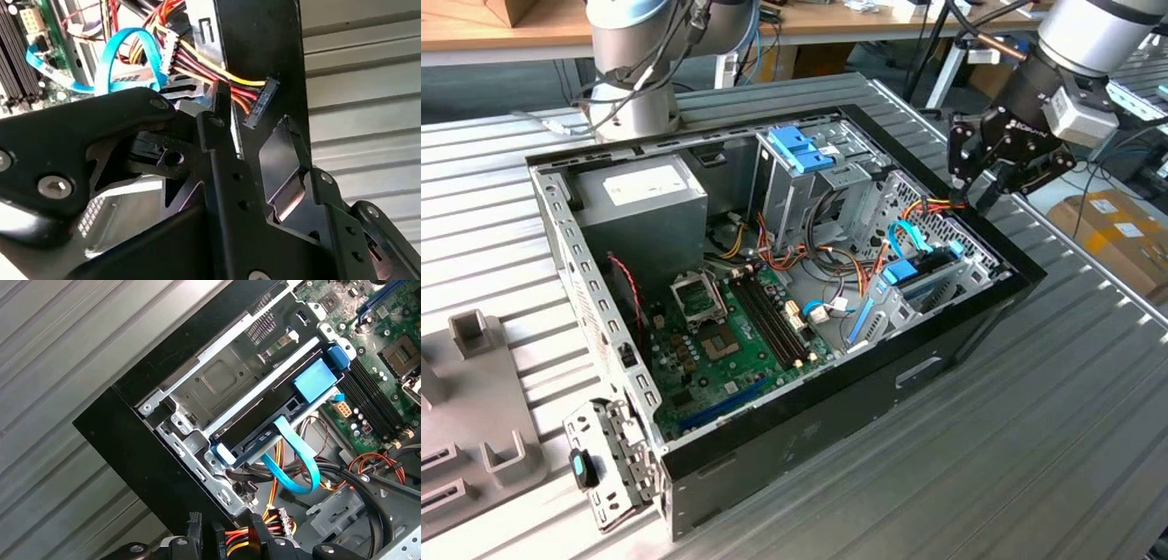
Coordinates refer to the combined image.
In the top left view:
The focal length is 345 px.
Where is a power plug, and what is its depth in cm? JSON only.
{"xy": [255, 104], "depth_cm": 15.0}
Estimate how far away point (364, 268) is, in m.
0.086
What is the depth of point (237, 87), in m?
0.155
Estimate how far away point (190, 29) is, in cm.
15.3
